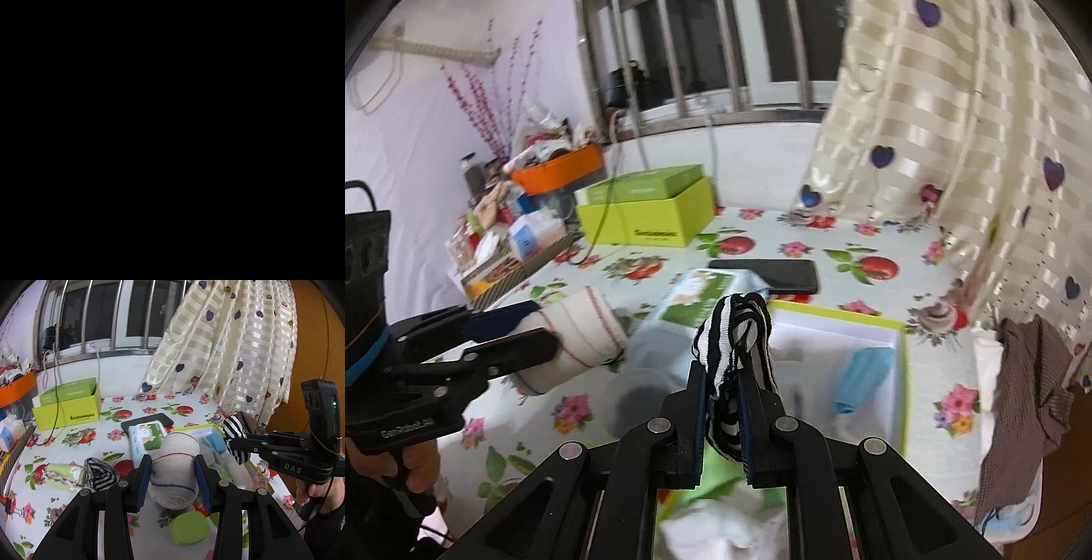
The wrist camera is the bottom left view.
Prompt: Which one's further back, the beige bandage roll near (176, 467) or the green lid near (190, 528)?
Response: the green lid

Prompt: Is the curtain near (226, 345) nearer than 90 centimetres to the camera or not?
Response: yes

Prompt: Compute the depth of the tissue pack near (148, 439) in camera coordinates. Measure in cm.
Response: 26.8 centimetres

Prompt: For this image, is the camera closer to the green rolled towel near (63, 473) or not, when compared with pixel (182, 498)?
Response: no

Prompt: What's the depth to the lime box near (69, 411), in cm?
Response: 34.1 centimetres

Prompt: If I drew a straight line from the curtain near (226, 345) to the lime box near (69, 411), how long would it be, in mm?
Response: 739 millimetres

